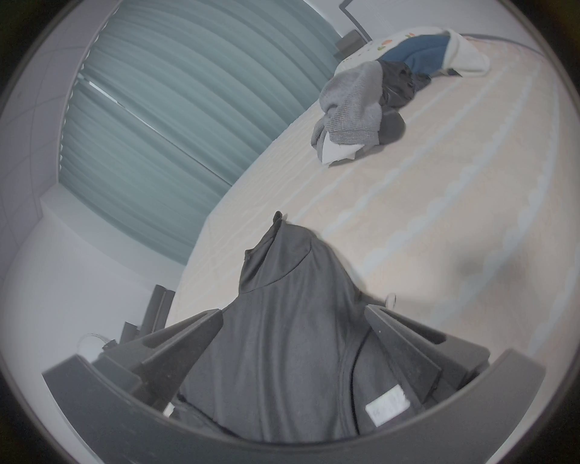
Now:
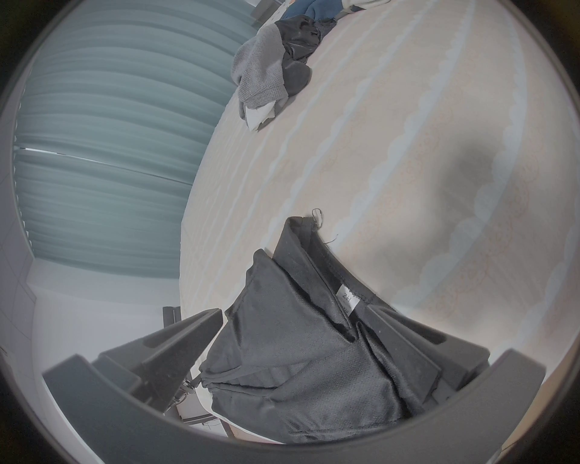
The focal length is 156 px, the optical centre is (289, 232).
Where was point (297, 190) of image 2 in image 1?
[373, 260]
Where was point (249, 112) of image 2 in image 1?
[328, 144]
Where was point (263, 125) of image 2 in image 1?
[338, 163]
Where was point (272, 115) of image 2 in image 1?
[352, 157]
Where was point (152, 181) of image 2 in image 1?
[196, 167]
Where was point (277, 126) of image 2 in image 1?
[357, 172]
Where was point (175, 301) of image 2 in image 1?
[172, 284]
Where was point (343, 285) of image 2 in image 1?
[397, 385]
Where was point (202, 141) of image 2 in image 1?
[255, 149]
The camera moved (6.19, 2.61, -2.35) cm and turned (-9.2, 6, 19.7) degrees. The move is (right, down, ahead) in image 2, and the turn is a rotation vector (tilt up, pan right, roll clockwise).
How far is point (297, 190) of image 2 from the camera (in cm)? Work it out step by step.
In image 1: (373, 260)
Lens distortion: too large to triangulate
Depth by eye ≈ 18.2 cm
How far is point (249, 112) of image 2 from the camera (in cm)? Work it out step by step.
In image 1: (328, 144)
Lens distortion: too large to triangulate
Depth by eye ≈ 26.1 cm
